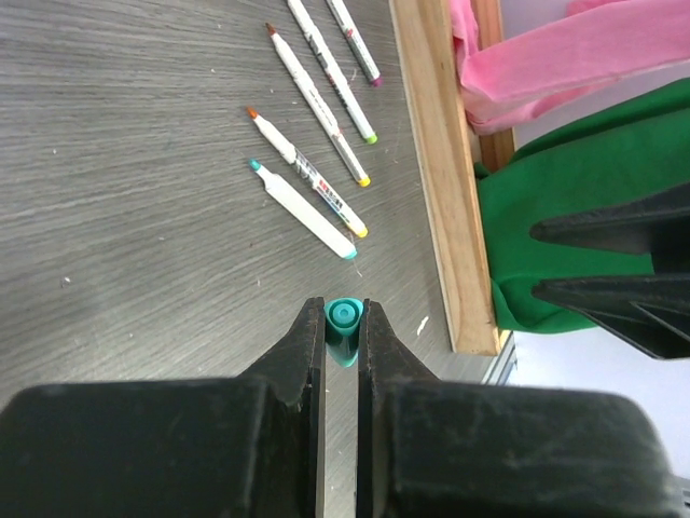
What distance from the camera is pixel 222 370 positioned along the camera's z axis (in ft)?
0.735

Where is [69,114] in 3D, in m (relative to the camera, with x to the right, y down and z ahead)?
(-0.110, -0.058, 0.166)

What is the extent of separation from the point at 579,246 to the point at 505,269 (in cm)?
25.5

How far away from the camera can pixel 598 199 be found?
16.93 inches

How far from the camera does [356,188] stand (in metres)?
0.340

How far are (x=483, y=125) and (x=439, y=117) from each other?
180 mm

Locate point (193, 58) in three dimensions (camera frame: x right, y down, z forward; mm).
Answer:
(-78, -104, 216)

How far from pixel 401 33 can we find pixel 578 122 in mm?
243

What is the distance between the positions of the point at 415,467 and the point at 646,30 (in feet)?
1.249

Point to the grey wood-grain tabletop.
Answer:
(129, 162)

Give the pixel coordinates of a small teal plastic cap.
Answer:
(343, 332)

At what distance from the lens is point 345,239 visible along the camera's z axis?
305 millimetres

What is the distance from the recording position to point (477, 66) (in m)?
0.409

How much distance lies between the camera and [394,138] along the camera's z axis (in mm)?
397

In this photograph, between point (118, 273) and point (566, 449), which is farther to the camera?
point (118, 273)

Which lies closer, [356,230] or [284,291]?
[284,291]

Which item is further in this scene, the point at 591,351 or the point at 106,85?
the point at 591,351

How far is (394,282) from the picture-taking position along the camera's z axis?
0.387 m

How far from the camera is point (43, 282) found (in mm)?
157
